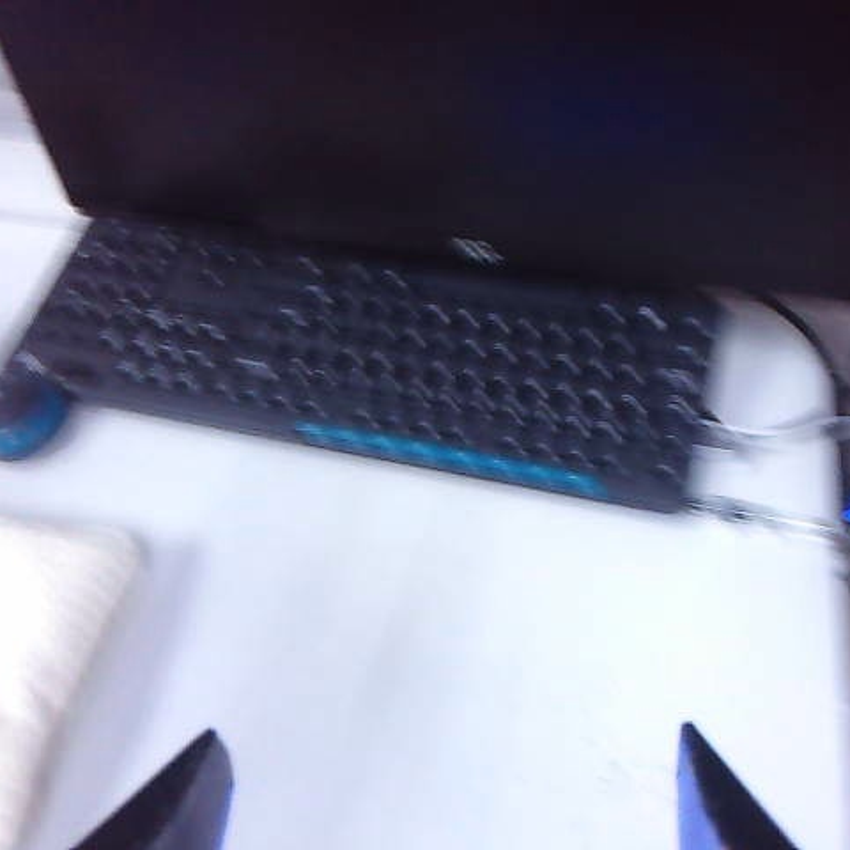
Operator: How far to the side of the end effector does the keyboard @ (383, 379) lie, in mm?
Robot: 87 to the left
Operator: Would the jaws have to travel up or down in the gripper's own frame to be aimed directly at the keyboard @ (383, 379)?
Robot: down
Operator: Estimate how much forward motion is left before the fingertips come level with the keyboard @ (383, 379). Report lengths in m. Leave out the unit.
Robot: 0.357
